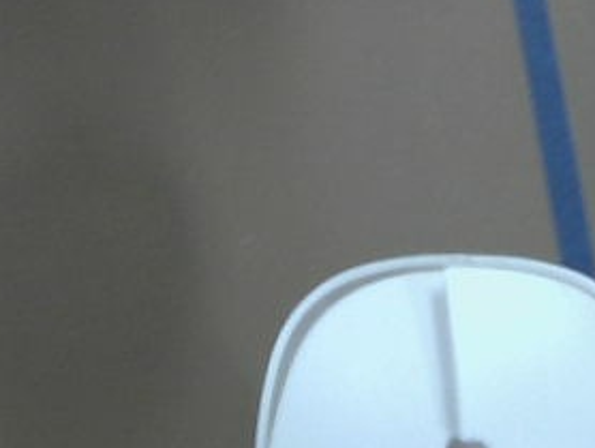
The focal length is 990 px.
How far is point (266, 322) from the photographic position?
0.250 m

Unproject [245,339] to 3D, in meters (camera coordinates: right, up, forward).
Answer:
(-0.013, -0.028, 0.248)

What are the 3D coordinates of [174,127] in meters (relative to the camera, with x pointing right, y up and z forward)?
(-0.032, 0.025, 0.260)

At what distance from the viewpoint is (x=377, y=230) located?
257mm

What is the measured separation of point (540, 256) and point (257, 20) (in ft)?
0.322

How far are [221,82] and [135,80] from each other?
2.2 cm

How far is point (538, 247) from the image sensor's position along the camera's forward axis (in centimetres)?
25.9

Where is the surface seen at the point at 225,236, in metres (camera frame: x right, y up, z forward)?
(-0.018, -0.003, 0.254)

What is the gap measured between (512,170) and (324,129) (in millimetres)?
52

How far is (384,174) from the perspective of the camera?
0.856 feet

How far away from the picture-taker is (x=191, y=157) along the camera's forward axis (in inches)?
10.16

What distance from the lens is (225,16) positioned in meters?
0.267

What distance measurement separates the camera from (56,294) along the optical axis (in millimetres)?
246

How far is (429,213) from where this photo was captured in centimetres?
25.9

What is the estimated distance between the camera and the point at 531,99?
26.8 cm
